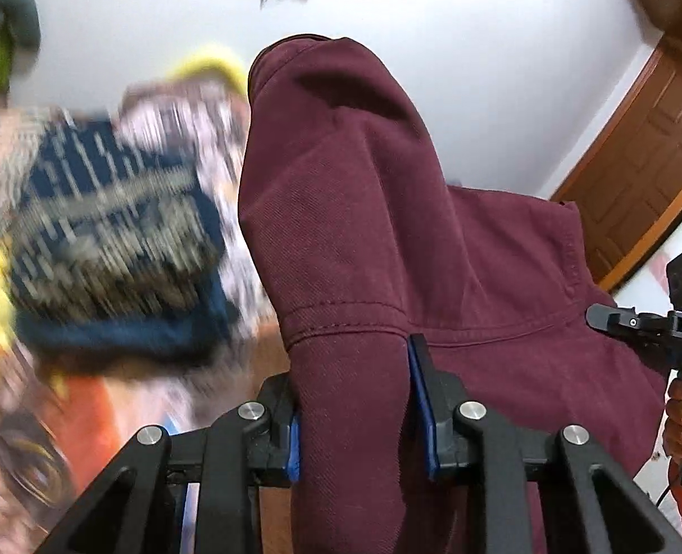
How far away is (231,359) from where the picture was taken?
1.245 feet

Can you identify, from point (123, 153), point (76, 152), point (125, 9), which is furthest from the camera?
point (125, 9)

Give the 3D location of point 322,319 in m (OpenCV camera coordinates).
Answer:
(-0.005, 0.012, 0.099)

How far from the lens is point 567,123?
5.367 feet

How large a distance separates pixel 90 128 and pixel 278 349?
13.40 inches

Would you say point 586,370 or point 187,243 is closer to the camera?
point 586,370

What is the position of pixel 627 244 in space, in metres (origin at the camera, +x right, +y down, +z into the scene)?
(1.604, -0.159, 1.444)

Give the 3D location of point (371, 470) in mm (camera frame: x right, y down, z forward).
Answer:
(8, 60, 95)

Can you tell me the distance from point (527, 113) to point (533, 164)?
0.415m

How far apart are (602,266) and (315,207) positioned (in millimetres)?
2117

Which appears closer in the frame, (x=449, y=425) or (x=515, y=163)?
(x=449, y=425)

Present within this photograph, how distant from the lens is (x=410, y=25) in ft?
3.709

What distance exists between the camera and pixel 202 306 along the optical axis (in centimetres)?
33.0

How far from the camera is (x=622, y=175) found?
1458mm

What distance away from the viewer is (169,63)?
1.053 m

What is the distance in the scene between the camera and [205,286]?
34.8 cm

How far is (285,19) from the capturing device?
3.400 feet

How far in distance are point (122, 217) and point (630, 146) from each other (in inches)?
91.41

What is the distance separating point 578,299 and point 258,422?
21.5 cm

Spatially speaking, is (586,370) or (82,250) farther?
(82,250)

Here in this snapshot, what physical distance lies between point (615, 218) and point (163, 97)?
2.168 meters

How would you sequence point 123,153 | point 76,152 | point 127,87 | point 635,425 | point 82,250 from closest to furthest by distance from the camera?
1. point 635,425
2. point 82,250
3. point 76,152
4. point 123,153
5. point 127,87

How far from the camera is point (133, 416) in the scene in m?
0.313
